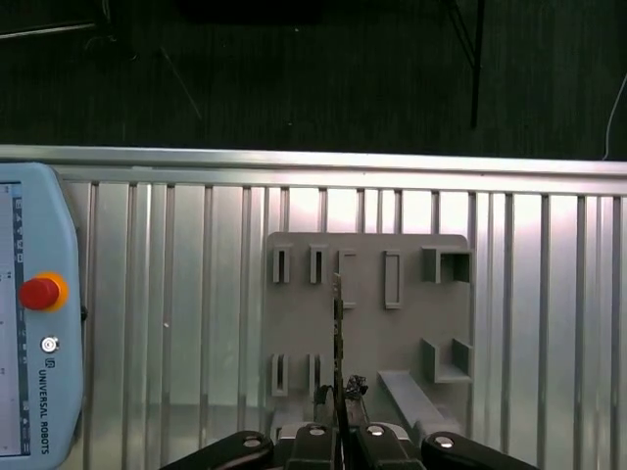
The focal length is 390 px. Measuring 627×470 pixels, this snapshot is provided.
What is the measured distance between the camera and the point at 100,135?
119.5 centimetres

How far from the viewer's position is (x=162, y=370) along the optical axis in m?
0.399

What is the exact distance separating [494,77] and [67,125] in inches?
52.97

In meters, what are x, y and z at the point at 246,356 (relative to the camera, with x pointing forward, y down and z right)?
(0.400, 0.120, -0.068)

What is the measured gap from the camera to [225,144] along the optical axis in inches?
47.16

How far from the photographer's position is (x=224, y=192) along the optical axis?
404 mm

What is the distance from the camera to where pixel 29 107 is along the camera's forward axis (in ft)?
3.896

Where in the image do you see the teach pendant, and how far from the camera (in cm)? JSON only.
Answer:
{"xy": [34, 324], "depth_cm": 36.1}

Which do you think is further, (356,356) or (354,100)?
(354,100)

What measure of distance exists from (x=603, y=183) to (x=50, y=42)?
1.474m

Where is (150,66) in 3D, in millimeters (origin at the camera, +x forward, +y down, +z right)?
(1199, -542, -503)

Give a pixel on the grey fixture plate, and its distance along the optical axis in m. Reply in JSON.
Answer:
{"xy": [367, 328], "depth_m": 0.397}

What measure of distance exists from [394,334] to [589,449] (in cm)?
24.4

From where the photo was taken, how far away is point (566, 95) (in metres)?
1.223

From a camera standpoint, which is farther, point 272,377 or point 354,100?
point 354,100

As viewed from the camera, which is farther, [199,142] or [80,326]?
[199,142]

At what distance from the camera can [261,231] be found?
1.323 feet

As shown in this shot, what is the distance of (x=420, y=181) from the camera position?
16.04 inches

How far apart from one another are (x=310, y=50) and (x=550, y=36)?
2.529 feet
